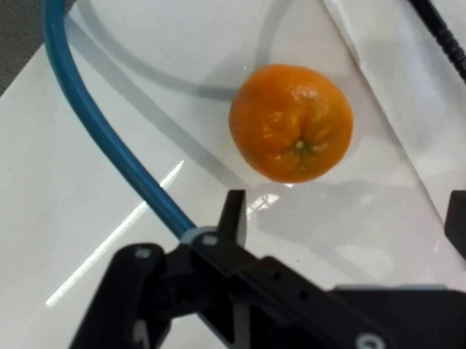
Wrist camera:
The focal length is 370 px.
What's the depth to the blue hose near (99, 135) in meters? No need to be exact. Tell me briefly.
I'd say 0.14 m.

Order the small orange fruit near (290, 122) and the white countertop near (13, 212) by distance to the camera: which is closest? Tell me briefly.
Closer: the small orange fruit

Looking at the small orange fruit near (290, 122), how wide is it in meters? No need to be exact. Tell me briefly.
Something like 0.05 m.

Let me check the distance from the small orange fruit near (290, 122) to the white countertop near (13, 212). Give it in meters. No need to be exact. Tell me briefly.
Looks like 0.16 m.

